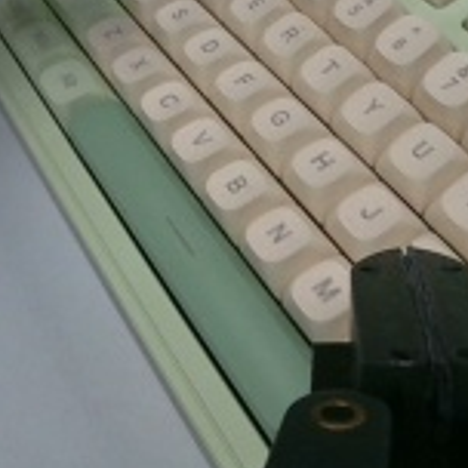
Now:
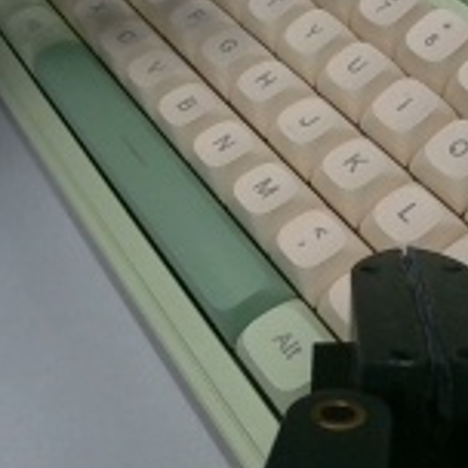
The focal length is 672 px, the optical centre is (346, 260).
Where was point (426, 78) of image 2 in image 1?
out of view
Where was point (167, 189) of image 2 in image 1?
[217, 281]
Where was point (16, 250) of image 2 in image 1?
[48, 323]
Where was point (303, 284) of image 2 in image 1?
hidden
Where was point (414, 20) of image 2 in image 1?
out of view
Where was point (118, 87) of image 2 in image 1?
[160, 156]
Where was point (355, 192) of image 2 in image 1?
hidden
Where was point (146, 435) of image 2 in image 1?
out of view
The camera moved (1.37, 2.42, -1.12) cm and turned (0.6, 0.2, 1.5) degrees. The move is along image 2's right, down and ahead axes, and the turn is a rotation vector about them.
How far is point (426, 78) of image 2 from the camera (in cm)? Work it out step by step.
Match in image 1: out of view, so can't triangulate
Estimated depth ≈ 16.3 cm
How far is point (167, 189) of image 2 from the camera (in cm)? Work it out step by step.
Match in image 1: (217, 281)
Lens distortion: small
Without the rotation = (217, 281) rotated by (-0.6, -0.2, -1.5) degrees = (215, 291)
Parallax in y = 291 − 189 = 102 px
Pixels from centre = 291 − 260 = 31 px
Depth = (focal length × move down − pixels from centre × move ahead) / parallax = (672 × 2.42 − 31 × (-1.12)) / 102 = (1626.24 − (-34.72)) / 102 = 1660.96 / 102 = 16.3 cm
